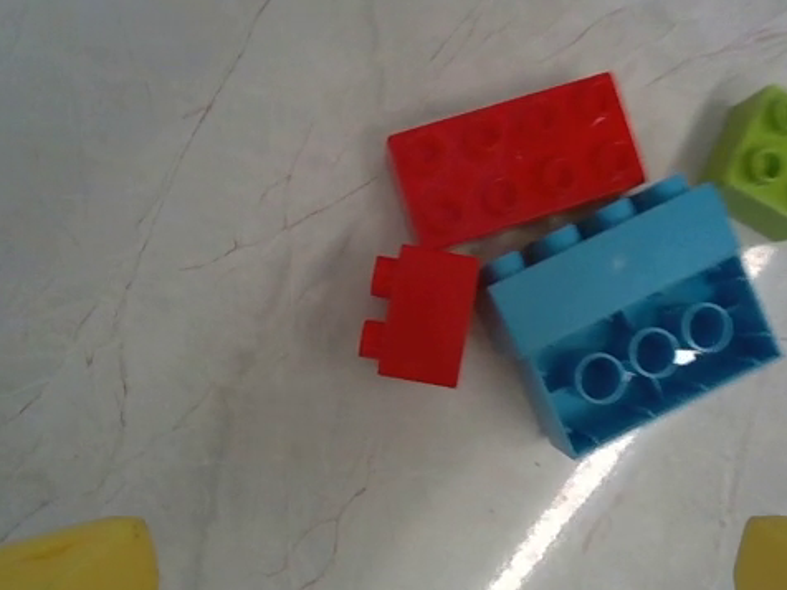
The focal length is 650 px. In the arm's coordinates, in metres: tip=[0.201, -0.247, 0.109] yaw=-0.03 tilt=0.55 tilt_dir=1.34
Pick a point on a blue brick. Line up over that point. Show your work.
Blue brick: pixel (665, 329)
Spot straight below the gripper: (405, 458)
Offset right in the picture: about 0.069 m
Offset up in the picture: about 0.035 m
Picture right, in the arm's axes = (cos(yaw), sin(yaw)) = (cos(-0.03), sin(-0.03)) = (1.000, -0.030)
Picture up, in the arm's axes = (-sin(yaw), cos(yaw)) = (0.030, 1.000)
Move = offset right * picture right + offset up * picture up = 0.069 * (1.000, -0.030) + 0.035 * (0.030, 1.000) = (0.070, 0.033) m
Target = tip + move = (0.201, -0.247) + (0.070, 0.033) = (0.271, -0.214) m
Length of the move = sqrt(0.070^2 + 0.033^2) = 0.077 m
Lined up before moving (within 0.02 m)? 0.077 >= 0.02, so no
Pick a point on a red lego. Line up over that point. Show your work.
Red lego: pixel (506, 164)
Spot straight below the gripper: (405, 458)
Offset right in the picture: about 0.025 m
Offset up in the picture: about 0.079 m
Picture right, in the arm's axes = (cos(yaw), sin(yaw)) = (cos(-0.03), sin(-0.03)) = (1.000, -0.030)
Picture up, in the arm's axes = (-sin(yaw), cos(yaw)) = (0.030, 1.000)
Move = offset right * picture right + offset up * picture up = 0.025 * (1.000, -0.030) + 0.079 * (0.030, 1.000) = (0.027, 0.078) m
Target = tip + move = (0.201, -0.247) + (0.027, 0.078) = (0.228, -0.169) m
Length of the move = sqrt(0.027^2 + 0.078^2) = 0.083 m
Lined up before moving (within 0.02 m)? 0.083 >= 0.02, so no
